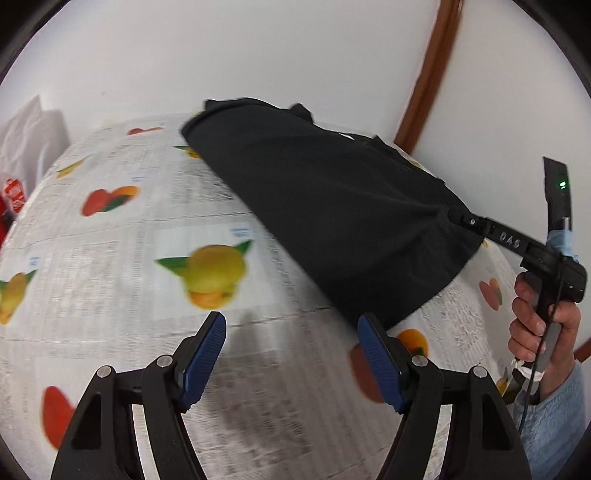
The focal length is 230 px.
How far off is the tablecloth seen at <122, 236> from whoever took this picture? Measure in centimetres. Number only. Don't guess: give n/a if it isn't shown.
16.5
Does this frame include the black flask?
No.
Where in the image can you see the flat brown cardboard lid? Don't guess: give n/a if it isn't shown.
n/a
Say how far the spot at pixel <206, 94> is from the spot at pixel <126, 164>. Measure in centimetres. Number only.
29.6
